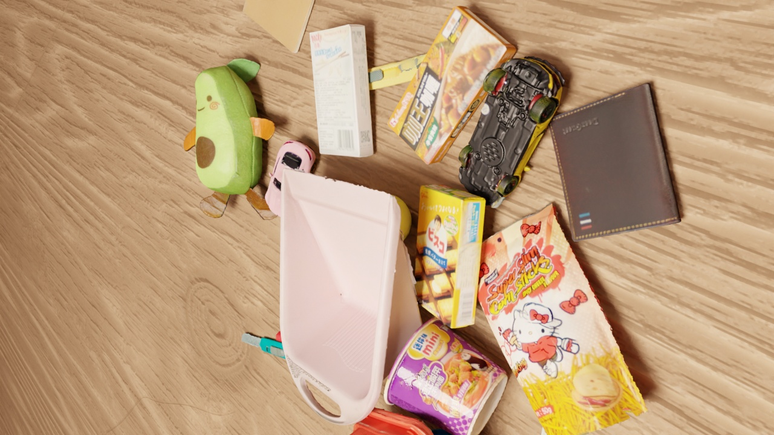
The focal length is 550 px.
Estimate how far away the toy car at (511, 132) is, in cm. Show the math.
Opposite edges: (540, 58), (470, 193)
True size ≈ 15.0 cm
Size in pixels = √((540 - 470)² + (193 - 58)²) = 152 px
Distance = focal length · true size / size in pixels = 550 · 15.0 / 152 = 54.3 cm
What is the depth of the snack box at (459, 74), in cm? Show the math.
Opposite edges: (489, 26), (408, 145)
True size ≈ 15.5 cm
Size in pixels = √((489 - 408)² + (145 - 26)²) = 144 px
Distance = focal length · true size / size in pixels = 550 · 15.5 / 144 = 59.2 cm
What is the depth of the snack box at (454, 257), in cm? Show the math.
Opposite edges: (460, 190), (451, 327)
True size ≈ 15.0 cm
Size in pixels = √((460 - 451)² + (327 - 190)²) = 137 px
Distance = focal length · true size / size in pixels = 550 · 15.0 / 137 = 60.2 cm
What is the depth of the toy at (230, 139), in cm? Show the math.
Opposite edges: (218, 66), (219, 217)
True size ≈ 23.1 cm
Size in pixels = √((219 - 218)² + (217 - 66)²) = 151 px
Distance = focal length · true size / size in pixels = 550 · 23.1 / 151 = 84.1 cm
